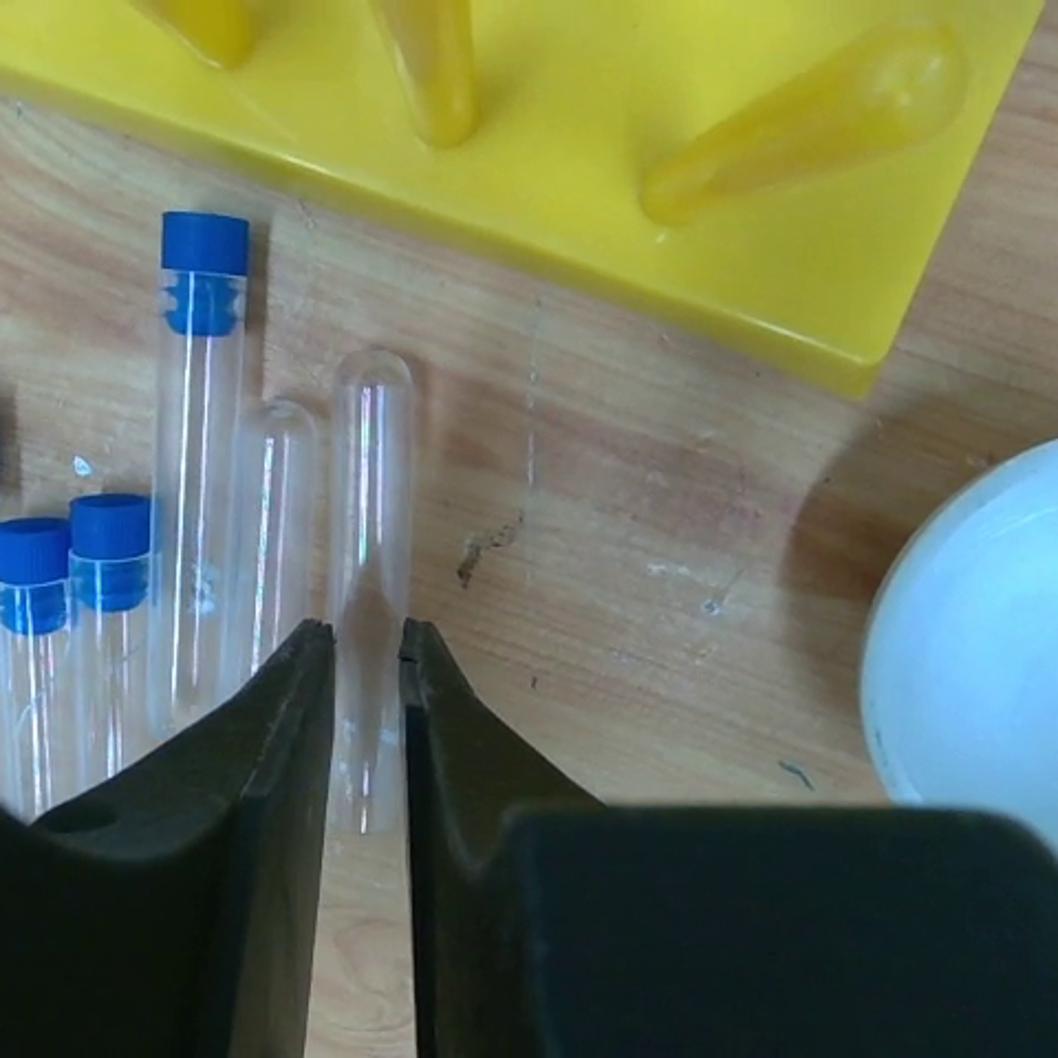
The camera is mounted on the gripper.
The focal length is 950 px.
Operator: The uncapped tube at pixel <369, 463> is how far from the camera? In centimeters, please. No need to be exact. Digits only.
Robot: 15
